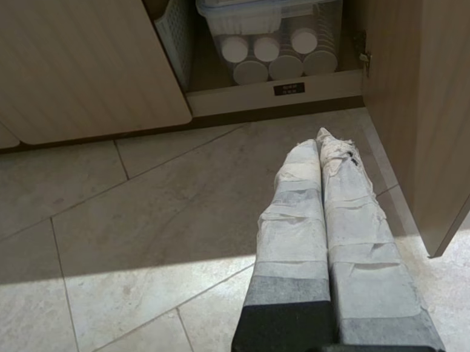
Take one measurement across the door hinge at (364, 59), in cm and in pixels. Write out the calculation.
Physical size ≈ 9.5 cm
Endpoints: (358, 32), (369, 75)
Size in pixels = √((369 − 358)² + (75 − 32)²) = 44 px
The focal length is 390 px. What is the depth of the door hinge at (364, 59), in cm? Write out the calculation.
Distance = focal length × physical size / size in pixels = 390 × 9.5 / 44 = 84.2 cm
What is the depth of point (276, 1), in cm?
74.1
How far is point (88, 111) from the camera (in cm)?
87.2
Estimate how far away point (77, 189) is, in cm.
91.6
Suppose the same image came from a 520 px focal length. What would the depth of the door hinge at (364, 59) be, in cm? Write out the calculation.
Distance = focal length × physical size / size in pixels = 520 × 9.5 / 44 = 112.3 cm
